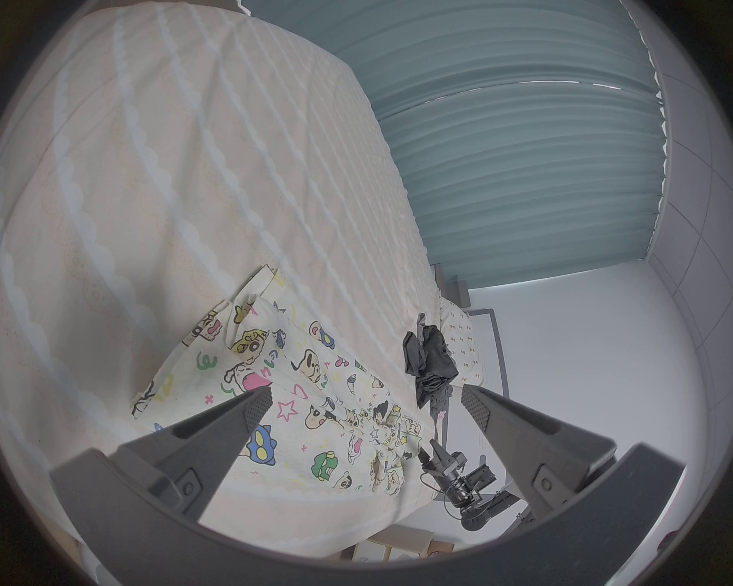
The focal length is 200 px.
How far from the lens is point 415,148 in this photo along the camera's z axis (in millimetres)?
1093

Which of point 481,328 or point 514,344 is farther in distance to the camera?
point 481,328

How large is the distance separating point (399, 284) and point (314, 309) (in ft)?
1.378

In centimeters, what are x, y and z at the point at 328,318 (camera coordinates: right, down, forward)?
(-5.6, 3.9, 29.8)

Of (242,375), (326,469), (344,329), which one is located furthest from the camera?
(344,329)

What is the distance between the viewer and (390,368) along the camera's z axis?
0.479 metres

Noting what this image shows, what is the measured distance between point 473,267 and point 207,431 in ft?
6.574

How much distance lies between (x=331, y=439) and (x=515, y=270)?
6.724 feet

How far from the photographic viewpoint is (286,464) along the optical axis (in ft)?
0.527

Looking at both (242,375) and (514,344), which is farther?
(514,344)

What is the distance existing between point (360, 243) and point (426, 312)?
2.159 ft

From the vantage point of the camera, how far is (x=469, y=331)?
1.491m

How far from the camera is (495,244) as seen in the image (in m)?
1.463

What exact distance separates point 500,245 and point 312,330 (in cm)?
177.9

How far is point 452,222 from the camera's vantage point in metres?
1.434

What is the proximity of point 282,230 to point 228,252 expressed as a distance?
8.6 cm

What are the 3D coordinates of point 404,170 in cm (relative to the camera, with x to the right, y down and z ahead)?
(27.4, -84.5, 122.0)

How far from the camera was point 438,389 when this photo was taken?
2.113 ft

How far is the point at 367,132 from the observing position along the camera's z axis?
0.653m

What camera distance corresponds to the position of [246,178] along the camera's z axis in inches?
7.59

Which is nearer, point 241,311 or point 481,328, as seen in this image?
point 241,311

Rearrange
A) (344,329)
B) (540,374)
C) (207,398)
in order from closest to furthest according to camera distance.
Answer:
(207,398) → (344,329) → (540,374)

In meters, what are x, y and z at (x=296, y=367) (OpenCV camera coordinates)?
(-0.073, 0.079, 0.198)
